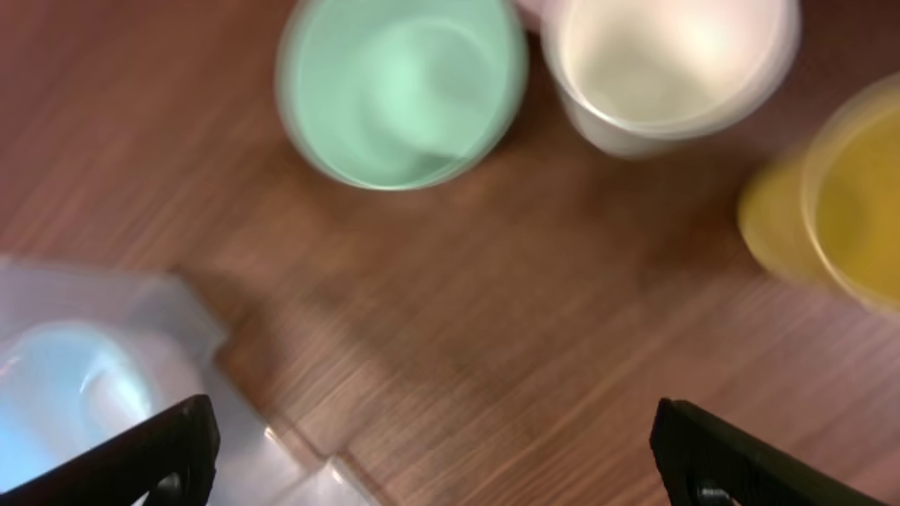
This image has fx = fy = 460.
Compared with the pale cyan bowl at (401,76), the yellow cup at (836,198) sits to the right in the photo.
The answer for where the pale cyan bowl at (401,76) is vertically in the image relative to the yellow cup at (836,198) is up.
